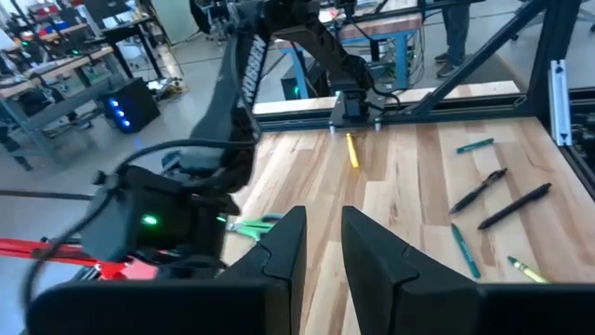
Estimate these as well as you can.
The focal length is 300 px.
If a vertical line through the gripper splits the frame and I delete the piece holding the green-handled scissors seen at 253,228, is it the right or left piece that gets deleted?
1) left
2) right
1)
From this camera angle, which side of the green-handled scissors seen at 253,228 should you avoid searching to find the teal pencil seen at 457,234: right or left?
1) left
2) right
1)
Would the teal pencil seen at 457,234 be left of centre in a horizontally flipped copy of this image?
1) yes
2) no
1)
